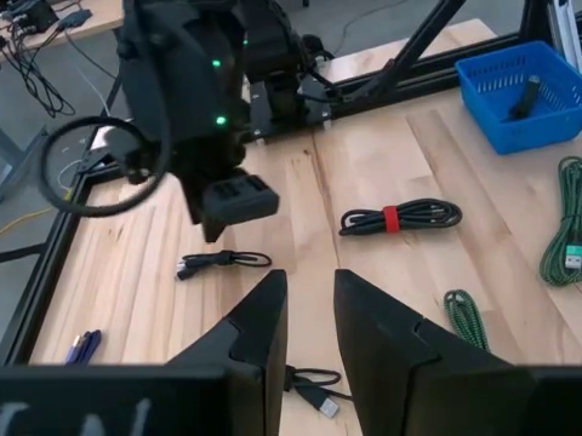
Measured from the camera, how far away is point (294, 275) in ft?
1.479

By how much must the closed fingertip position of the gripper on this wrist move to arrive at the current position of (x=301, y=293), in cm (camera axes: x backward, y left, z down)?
(-32.3, -0.5, 6.3)

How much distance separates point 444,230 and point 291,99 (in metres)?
0.298

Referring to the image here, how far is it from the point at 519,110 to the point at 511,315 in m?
0.299

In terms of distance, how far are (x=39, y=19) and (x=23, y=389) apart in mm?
2059

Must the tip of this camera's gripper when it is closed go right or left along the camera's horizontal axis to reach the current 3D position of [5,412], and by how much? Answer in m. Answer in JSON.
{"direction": "left", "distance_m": 0.033}

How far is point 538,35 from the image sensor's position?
54.0 cm

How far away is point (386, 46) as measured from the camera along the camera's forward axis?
2.362 ft

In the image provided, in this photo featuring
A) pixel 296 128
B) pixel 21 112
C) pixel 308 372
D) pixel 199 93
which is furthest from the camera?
pixel 21 112

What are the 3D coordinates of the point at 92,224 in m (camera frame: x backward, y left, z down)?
(-0.600, 0.310, 0.010)

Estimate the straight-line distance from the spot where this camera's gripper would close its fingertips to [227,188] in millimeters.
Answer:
216

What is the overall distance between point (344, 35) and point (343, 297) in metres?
2.751

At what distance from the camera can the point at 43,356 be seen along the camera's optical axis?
45.8 centimetres

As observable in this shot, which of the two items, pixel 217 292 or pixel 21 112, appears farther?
pixel 21 112

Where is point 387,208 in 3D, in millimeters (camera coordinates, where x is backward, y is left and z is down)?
(-444, -107, -10)

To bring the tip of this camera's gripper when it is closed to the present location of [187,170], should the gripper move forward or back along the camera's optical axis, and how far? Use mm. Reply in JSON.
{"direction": "forward", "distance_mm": 218}

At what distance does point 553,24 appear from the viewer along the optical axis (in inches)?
20.33

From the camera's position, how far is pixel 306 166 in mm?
566

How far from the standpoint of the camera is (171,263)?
0.509 meters

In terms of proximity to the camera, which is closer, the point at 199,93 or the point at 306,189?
the point at 199,93

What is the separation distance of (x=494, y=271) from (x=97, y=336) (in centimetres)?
44.2

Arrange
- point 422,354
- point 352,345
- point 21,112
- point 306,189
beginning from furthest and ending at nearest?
point 21,112 > point 306,189 > point 352,345 > point 422,354

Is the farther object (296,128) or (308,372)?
(296,128)

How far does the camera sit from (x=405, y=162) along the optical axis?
524 millimetres

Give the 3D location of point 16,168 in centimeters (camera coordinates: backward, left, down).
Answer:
(-245.5, 177.7, -31.8)

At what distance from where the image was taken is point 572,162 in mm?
446

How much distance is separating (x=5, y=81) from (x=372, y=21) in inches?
128.62
